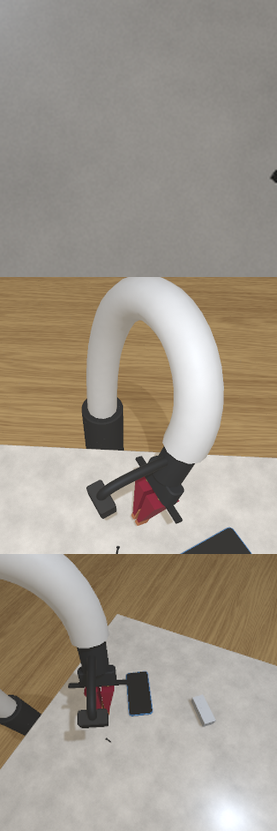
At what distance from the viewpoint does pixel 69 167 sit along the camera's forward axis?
248 mm

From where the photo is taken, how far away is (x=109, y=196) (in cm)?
24.7

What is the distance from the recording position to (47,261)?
250 millimetres

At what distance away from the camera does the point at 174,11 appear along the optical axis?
0.793 ft

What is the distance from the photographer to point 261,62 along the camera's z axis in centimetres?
24.0
